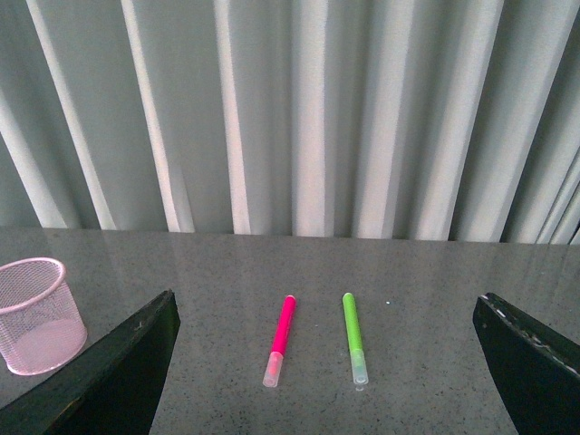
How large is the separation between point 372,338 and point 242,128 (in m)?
0.354

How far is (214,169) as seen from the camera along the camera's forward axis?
25.36 inches

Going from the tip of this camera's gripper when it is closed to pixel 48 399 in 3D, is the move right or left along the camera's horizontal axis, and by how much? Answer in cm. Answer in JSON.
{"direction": "left", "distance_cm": 4.9}

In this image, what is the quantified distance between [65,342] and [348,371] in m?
0.318

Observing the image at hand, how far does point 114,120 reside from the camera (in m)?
0.587

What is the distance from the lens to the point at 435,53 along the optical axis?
527 millimetres

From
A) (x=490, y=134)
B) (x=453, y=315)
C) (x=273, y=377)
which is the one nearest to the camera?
(x=273, y=377)

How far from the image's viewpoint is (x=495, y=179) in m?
0.580

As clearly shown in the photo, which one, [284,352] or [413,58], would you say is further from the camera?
[413,58]

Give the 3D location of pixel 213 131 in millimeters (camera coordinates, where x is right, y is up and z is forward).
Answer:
(-130, 152, 607)

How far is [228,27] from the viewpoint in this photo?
1.557 ft

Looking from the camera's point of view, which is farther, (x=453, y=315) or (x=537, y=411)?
(x=453, y=315)

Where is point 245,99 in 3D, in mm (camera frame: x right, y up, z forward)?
(-68, 184, 539)

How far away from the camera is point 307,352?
1.384 feet

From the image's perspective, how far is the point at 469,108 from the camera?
514 millimetres

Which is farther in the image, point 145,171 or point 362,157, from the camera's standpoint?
point 145,171

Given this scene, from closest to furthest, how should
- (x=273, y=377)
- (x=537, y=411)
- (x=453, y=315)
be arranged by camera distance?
(x=537, y=411) → (x=273, y=377) → (x=453, y=315)

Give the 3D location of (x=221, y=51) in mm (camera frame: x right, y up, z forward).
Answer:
(-95, 235, 494)

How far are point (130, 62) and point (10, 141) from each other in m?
0.243

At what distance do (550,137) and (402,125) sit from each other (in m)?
0.231

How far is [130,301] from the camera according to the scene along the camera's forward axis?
50.5cm

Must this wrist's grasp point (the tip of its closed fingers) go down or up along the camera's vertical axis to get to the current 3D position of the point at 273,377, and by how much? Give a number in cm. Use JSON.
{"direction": "down", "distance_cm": 14.4}

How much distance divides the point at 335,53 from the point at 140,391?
20.33 inches

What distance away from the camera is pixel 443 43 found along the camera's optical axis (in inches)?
20.32

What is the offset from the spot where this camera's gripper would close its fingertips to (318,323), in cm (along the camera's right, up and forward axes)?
(2.8, -10.8, 36.4)

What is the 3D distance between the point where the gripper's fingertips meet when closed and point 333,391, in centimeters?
32.0
